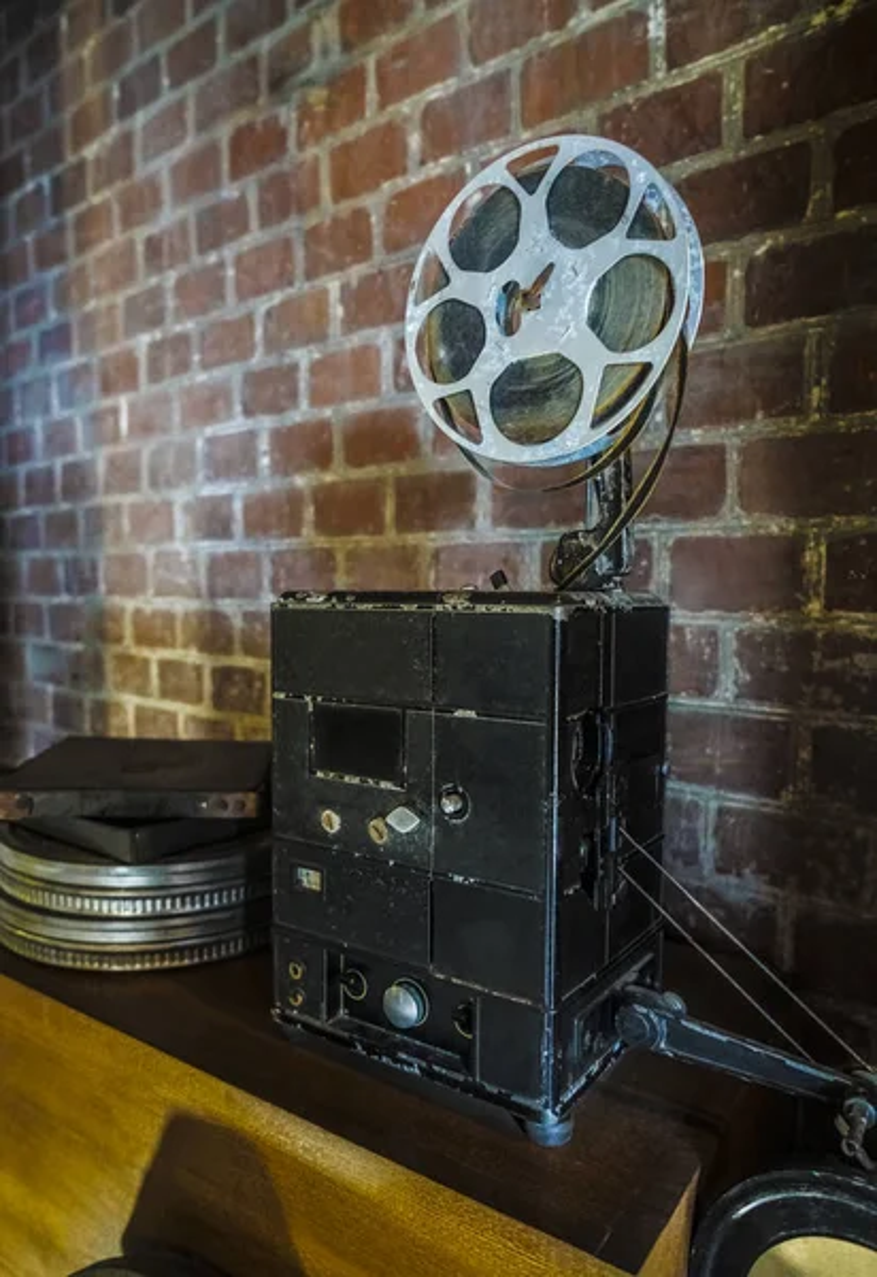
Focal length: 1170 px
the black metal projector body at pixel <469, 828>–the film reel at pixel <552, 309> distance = 424 millimeters
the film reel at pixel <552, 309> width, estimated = 230 millimeters
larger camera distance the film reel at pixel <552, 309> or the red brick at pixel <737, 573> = the red brick
